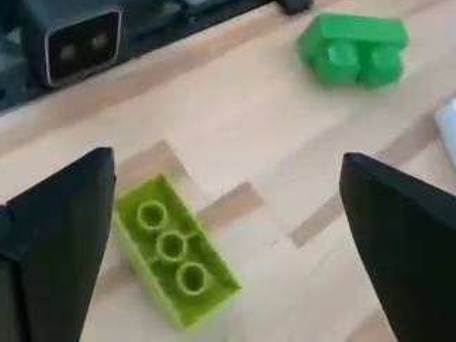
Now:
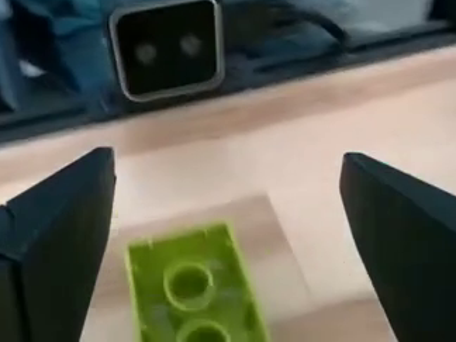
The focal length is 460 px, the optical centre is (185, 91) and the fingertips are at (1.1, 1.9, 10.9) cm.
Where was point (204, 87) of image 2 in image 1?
[105, 65]
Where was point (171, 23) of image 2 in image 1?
[87, 29]
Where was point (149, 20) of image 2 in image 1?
[72, 30]
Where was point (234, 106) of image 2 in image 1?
[126, 74]
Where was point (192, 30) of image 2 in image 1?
[101, 31]
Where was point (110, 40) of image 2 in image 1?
[41, 47]
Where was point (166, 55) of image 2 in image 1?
[81, 50]
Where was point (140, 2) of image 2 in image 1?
[64, 18]
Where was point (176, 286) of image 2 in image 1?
[145, 219]
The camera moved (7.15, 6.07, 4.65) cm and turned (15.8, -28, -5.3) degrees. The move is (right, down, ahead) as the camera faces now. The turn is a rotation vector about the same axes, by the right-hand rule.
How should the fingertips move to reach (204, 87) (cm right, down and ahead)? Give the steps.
Match in image 1: (105, 65)
Lens distortion: small
Corrected for the turn = (105, 65) rotated by (-15.8, 28, 5.3) degrees = (334, 201)
Shift in x = 334 - 204 = 130 px
Pixels from centre = 334 - 185 = 149 px
Depth = (focal length · move right - pixels from centre · move ahead) / shift = (460 · 7.15 - 149 · 4.65) / 130 = (3289 - 692.85) / 130 = 2596.15 / 130 = 20.0 cm
Right of the camera = (x - centre x) · depth / focal length = (204 - 185) · 20.0 / 460 = 0.8 cm
Down from the camera = (y - centre y) · depth / focal length = (87 - 91) · 20.0 / 460 = -0.2 cm
Offset = (right, down, depth) - fingertips = (0.8, -0.2, 20.0) - (1.1, 1.9, 10.9) = (-0.3, -2.1, 9.1) cm
Between the fingers? no
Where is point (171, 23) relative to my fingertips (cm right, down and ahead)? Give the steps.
Match in image 1: (87, 29)
Lens distortion: small
Corrected for the turn = (87, 29) rotated by (-15.8, 28, 5.3) degrees = (318, 161)
Shift in x = 318 - 171 = 147 px
Pixels from centre = 318 - 185 = 133 px
Depth = (focal length · move right - pixels from centre · move ahead) / shift = (460 · 7.15 - 133 · 4.65) / 147 = (3289 - 618.45) / 147 = 2670.55 / 147 = 18.2 cm
Right of the camera = (x - centre x) · depth / focal length = (171 - 185) · 18.2 / 460 = -0.6 cm
Down from the camera = (y - centre y) · depth / focal length = (23 - 91) · 18.2 / 460 = -2.7 cm
Offset = (right, down, depth) - fingertips = (-0.6, -2.7, 18.2) - (1.1, 1.9, 10.9) = (-1.7, -4.6, 7.3) cm
Between the fingers? no
